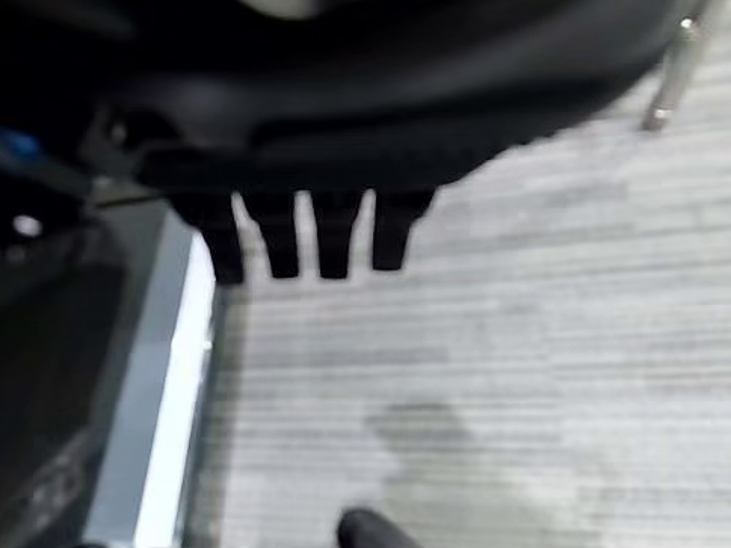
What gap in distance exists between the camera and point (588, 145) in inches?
29.72

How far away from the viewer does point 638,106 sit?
77.5 centimetres

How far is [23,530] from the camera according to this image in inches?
3.93

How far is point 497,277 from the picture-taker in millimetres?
672

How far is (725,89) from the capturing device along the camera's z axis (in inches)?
30.12

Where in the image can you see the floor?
[567, 343]

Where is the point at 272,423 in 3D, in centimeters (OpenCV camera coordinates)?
(-12.8, 20.6, 60.9)

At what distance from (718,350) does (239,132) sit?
2.312 feet

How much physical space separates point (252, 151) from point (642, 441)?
63.6 cm

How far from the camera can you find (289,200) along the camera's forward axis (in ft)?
0.32

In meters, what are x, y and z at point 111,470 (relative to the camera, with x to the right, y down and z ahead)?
(-0.274, 0.211, 0.459)

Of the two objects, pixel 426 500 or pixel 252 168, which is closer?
pixel 252 168

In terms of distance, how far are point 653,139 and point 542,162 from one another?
159mm

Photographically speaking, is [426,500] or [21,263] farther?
[426,500]

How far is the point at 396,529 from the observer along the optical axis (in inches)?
20.65

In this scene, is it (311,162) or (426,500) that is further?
(426,500)

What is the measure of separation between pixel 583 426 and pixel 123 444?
540mm

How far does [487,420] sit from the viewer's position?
0.59m
